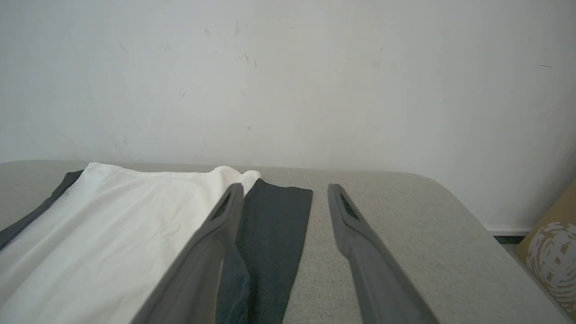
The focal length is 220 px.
From the viewpoint of this shot, is the spot at (59, 236) under 20 centimeters away? Answer in JSON. -> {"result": false}
Depth reading at the spot at (493, 165)? (in centimeters) Roughly is fine. Answer in JSON. -> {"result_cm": 58}
Which has the lower depth value, the spot at (445, 18) or the spot at (416, 151)? Answer in JSON. -> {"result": "spot at (445, 18)"}
What's the camera depth reading for the spot at (116, 34)? (in centimeters) Roughly is fine. Answer in JSON. -> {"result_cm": 46}
I want to know how far the spot at (445, 18) is from the spot at (493, 165). (in centimeters) Roughly is fine. Answer in JSON. -> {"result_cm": 42}
Is the spot at (70, 151) less than 30 centimeters out from the lens? Answer in JSON. -> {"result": false}
